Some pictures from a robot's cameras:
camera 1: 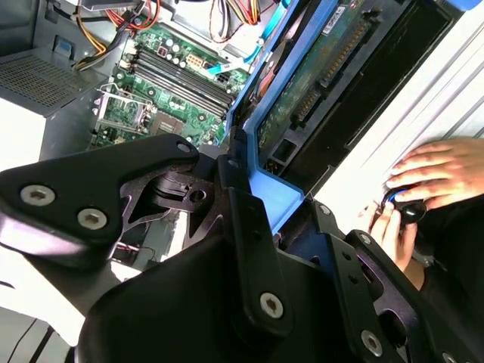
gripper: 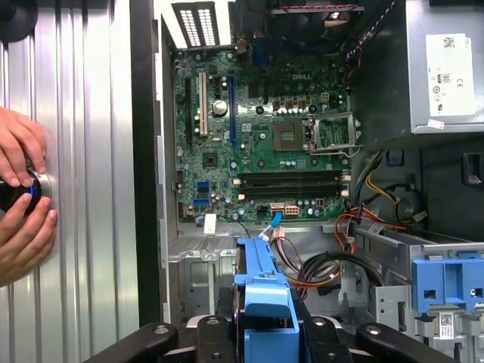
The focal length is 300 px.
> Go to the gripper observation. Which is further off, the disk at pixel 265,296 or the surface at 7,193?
surface at 7,193
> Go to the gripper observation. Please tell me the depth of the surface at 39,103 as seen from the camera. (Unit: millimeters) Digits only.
438
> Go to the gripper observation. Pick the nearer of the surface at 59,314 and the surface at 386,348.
surface at 386,348
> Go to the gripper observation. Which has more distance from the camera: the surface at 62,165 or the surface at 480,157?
surface at 62,165
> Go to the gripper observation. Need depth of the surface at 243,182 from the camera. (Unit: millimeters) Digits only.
414
